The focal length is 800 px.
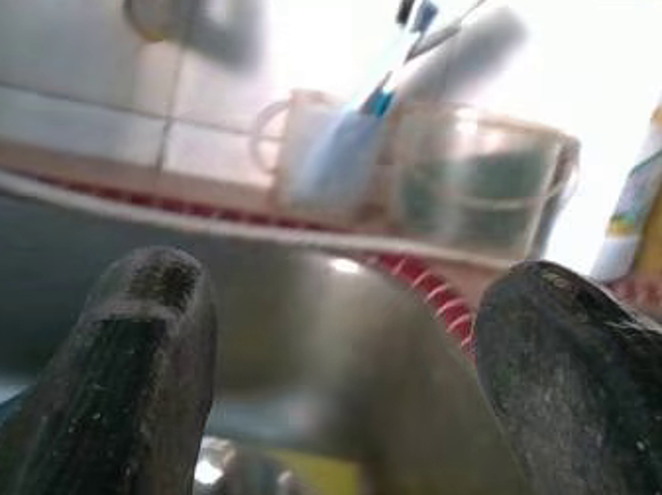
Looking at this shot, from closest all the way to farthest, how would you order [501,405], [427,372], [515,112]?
[501,405] → [427,372] → [515,112]

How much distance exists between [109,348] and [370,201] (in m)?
0.48

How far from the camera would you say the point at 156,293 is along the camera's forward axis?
0.289 feet

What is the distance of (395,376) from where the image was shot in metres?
0.49

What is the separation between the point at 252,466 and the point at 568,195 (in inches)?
11.43

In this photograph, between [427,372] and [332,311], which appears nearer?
[427,372]

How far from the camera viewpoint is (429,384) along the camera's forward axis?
453mm

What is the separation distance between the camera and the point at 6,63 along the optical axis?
51.4 centimetres

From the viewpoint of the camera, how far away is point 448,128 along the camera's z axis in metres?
0.49

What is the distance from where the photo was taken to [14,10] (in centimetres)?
50.2

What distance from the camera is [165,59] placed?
1.759 feet

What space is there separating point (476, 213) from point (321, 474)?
187mm

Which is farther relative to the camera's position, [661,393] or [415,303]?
[415,303]

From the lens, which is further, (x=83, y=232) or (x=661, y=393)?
(x=83, y=232)

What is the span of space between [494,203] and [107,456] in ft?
1.50

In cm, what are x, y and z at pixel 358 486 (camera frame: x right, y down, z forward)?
(1.6, 14.3, 48.4)

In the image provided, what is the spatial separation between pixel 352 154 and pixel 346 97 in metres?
0.04

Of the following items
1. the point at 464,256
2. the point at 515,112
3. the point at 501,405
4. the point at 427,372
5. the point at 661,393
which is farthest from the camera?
the point at 515,112

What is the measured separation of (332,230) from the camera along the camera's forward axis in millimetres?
527

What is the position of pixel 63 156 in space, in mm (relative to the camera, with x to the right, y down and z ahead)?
(-181, -62, 528)

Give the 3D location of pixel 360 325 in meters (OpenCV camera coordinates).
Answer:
(0.018, 0.049, 0.510)

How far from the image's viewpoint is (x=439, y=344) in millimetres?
452

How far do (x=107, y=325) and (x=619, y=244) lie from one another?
1.738 feet
